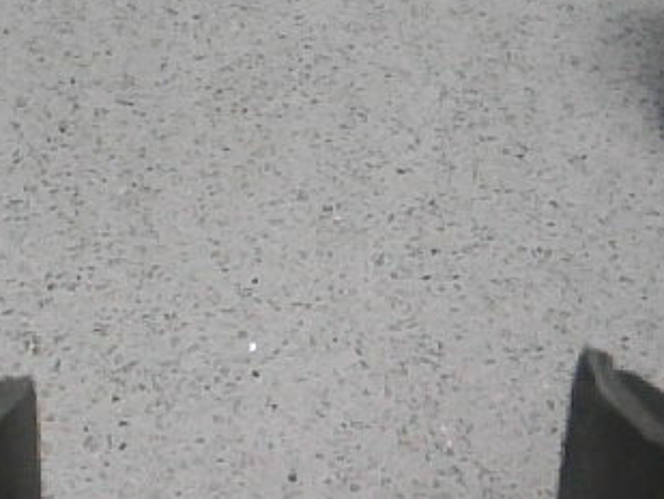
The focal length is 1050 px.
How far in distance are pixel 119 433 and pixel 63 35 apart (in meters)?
0.159

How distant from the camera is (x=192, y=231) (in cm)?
33.9

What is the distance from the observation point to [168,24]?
1.282 feet

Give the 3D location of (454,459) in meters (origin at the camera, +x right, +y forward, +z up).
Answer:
(0.035, 0.306, -0.060)

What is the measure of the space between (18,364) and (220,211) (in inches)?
3.20

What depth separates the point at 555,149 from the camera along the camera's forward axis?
37.9 centimetres

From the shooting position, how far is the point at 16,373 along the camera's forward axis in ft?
0.995

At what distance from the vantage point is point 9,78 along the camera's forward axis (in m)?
0.366

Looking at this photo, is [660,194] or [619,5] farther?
[619,5]

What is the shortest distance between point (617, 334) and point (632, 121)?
0.310 ft

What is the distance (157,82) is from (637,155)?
6.85 inches

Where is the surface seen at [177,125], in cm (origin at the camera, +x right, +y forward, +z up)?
(-5.4, 36.4, 4.3)

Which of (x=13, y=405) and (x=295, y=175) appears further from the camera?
(x=295, y=175)

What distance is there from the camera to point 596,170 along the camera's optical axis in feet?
1.231

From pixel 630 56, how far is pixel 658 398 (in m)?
0.329

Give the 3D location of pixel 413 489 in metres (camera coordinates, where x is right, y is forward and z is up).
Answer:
(0.023, 0.300, -0.067)

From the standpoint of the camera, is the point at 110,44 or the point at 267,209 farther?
the point at 110,44

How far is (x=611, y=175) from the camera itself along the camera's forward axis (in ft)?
1.232

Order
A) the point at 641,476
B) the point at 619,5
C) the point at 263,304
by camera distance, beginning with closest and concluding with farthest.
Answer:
1. the point at 641,476
2. the point at 263,304
3. the point at 619,5

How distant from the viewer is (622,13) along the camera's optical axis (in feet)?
1.395

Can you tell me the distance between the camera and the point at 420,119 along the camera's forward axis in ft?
1.246

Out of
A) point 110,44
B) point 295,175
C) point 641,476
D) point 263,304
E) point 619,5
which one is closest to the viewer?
point 641,476

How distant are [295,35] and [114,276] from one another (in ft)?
0.413
